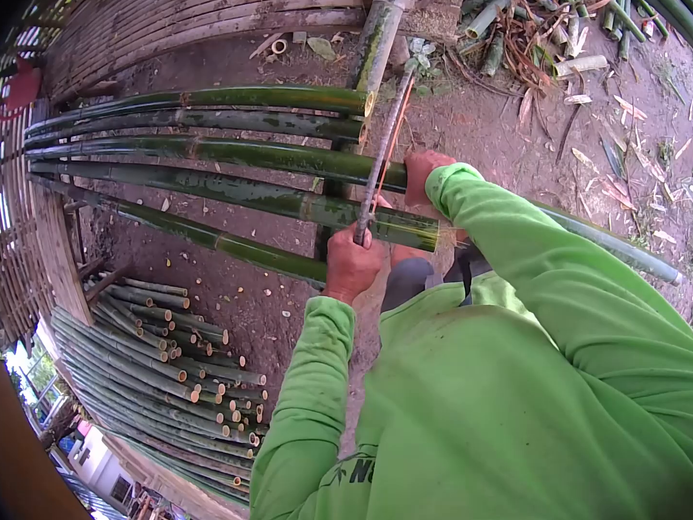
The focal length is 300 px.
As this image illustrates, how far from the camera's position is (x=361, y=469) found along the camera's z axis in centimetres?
20.0

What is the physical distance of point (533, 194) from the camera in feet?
3.348

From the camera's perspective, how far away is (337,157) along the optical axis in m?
0.488

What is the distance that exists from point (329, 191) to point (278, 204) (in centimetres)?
10.4

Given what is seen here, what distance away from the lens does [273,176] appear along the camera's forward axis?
121.4 cm

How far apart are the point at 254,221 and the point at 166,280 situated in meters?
0.792

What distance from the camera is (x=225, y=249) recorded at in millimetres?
644

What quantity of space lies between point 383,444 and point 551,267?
0.687ft

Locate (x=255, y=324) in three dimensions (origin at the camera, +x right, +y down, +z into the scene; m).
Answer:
(-0.501, 0.337, 1.529)

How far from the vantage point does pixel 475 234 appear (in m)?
0.328

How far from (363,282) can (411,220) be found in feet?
0.539

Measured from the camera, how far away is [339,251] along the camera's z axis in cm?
39.7

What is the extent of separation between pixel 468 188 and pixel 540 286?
6.91 inches

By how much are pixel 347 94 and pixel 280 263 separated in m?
0.357

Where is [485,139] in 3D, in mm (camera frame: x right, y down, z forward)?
(512, -468, 976)

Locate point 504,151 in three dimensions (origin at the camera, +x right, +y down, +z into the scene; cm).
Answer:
(59.4, -43.1, 97.9)

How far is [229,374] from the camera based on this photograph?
1.254 m

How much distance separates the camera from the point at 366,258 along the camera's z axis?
1.293 ft
